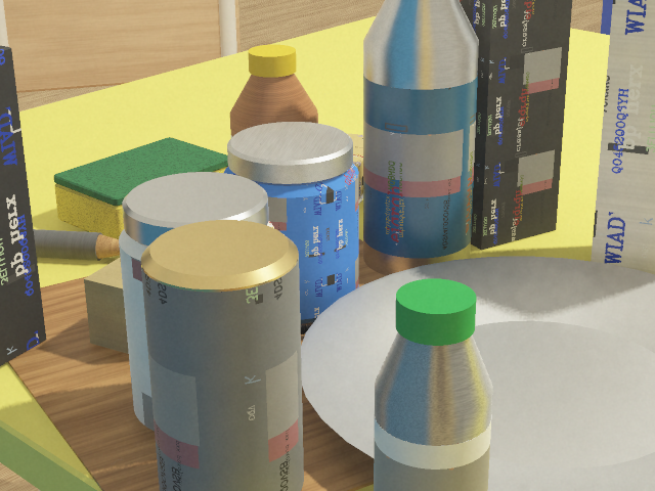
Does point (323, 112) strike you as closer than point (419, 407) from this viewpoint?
No

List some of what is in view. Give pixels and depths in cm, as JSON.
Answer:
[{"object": "plate", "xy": [565, 373], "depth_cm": 63.7}, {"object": "can", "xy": [225, 357], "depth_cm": 48.7}, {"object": "bottle", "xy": [433, 395], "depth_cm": 44.6}]

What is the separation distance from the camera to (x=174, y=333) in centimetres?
48.8

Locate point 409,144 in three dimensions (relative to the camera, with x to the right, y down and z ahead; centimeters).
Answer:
(4.9, -6.0, 71.7)

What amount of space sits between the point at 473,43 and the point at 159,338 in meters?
0.309

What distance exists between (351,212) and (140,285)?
6.71 inches

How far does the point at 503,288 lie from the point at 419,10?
17.0cm

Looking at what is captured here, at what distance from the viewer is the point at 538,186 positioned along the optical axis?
80.3cm

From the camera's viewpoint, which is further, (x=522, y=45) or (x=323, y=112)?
(x=323, y=112)

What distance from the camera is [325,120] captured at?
1.056 meters

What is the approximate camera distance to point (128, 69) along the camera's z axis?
6.698 ft

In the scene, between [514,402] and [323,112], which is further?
[323,112]

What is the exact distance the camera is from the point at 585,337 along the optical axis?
0.674 m

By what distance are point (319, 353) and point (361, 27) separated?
0.795 metres

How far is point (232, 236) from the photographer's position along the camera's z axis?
512mm

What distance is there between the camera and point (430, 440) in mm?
450

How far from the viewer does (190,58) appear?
6.761ft

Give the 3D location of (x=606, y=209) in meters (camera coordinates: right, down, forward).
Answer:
(0.166, -0.022, 0.719)
